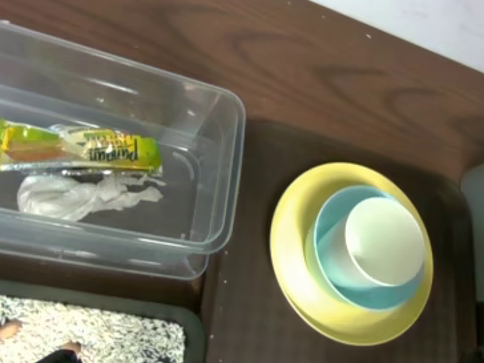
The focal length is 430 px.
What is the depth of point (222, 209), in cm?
33.2
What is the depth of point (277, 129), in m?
0.469
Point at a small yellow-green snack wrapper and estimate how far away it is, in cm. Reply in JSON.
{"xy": [73, 148], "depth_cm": 36.5}
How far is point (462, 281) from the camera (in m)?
0.495
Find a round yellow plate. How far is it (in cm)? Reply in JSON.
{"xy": [293, 283], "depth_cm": 41.5}
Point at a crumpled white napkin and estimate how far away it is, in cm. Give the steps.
Pixel: (85, 196)
Endpoints: (17, 198), (162, 198)
Span in pixels = 162 − 17 = 145 px
Physical span ≈ 11.3 cm
Depth = focal length × physical span ÷ span in pixels = 430 × 11.3 ÷ 145 = 33.5 cm
